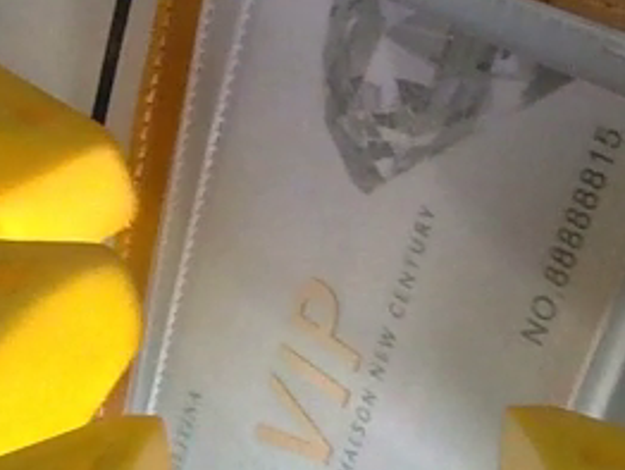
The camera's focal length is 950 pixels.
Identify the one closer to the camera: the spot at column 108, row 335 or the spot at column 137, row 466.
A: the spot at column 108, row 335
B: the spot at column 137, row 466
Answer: B: the spot at column 137, row 466
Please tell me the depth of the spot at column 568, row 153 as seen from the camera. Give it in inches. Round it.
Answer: 4 inches
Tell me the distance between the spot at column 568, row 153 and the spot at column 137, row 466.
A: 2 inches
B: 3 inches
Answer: A: 2 inches
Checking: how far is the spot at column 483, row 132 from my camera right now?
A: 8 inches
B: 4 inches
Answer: B: 4 inches
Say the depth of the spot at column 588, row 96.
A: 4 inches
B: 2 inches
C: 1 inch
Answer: A: 4 inches
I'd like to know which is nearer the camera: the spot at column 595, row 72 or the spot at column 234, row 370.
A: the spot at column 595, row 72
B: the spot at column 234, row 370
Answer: A: the spot at column 595, row 72
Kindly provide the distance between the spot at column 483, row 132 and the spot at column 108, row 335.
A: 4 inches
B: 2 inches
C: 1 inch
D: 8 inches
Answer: B: 2 inches
